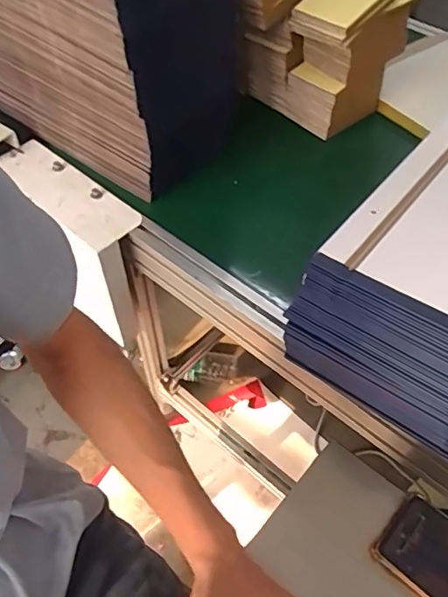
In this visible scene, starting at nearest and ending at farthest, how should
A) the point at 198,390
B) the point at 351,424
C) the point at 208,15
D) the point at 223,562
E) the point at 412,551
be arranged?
the point at 223,562
the point at 412,551
the point at 351,424
the point at 208,15
the point at 198,390

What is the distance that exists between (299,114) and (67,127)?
1.328 feet

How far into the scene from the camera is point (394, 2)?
0.81 meters

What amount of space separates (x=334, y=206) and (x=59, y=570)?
689 millimetres

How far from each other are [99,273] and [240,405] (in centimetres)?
70.8

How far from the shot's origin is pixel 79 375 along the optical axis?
17.57 inches

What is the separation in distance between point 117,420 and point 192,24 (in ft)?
1.78

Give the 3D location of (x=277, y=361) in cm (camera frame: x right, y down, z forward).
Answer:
(7.4, 8.7, 70.1)

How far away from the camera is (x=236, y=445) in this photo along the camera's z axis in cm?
109.3

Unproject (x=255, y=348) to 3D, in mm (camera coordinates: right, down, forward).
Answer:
(44, 71, 725)

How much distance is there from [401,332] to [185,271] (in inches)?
14.17

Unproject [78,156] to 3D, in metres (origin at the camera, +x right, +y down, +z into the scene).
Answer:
(-0.242, -0.234, 0.881)

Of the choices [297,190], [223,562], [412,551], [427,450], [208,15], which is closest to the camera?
[223,562]

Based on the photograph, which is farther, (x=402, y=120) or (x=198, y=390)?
(x=198, y=390)

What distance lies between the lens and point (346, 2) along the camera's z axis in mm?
808

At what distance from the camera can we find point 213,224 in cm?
83.3

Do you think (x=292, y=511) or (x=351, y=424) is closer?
(x=292, y=511)

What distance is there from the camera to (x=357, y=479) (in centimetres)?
52.4

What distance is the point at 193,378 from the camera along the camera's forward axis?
1.37 metres

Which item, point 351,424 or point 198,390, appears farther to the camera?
point 198,390

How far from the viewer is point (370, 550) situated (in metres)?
0.48

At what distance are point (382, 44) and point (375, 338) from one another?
0.59 metres

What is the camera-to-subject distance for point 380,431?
63.1 centimetres
